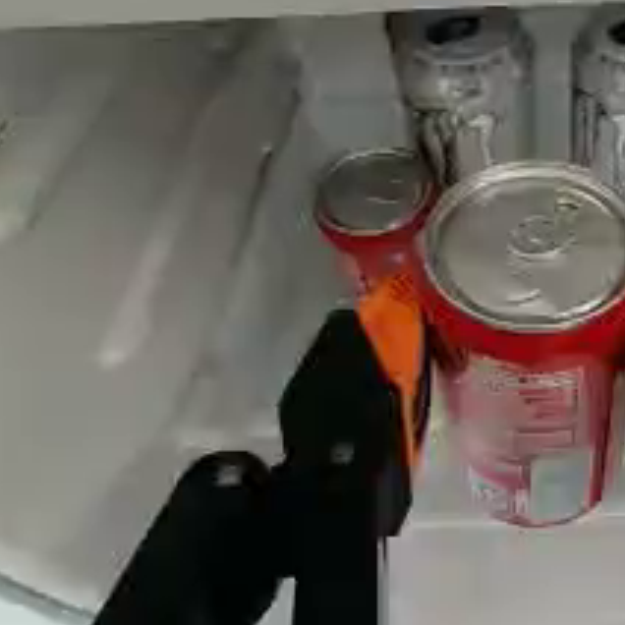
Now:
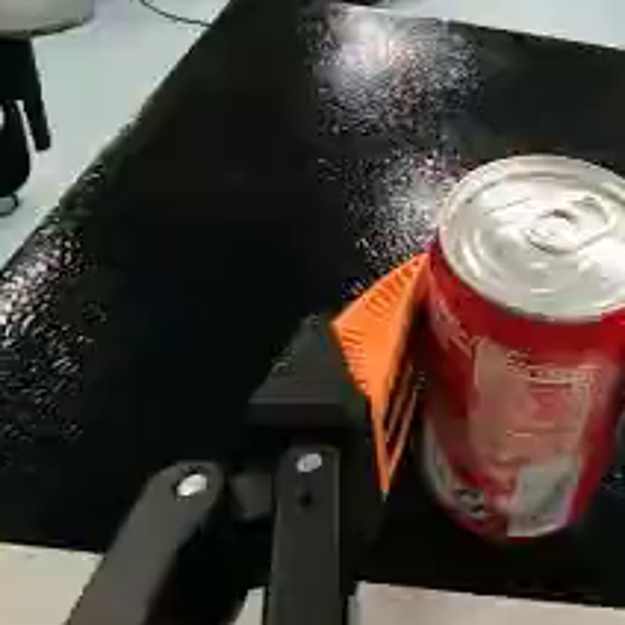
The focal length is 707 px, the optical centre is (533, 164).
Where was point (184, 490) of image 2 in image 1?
on the gripper
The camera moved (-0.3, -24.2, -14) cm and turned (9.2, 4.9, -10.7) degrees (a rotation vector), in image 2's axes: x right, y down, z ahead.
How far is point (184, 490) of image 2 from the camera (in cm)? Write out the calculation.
Same point in image 1: it moves with the camera, so can't triangulate
Depth by eye ≈ 11.9 cm
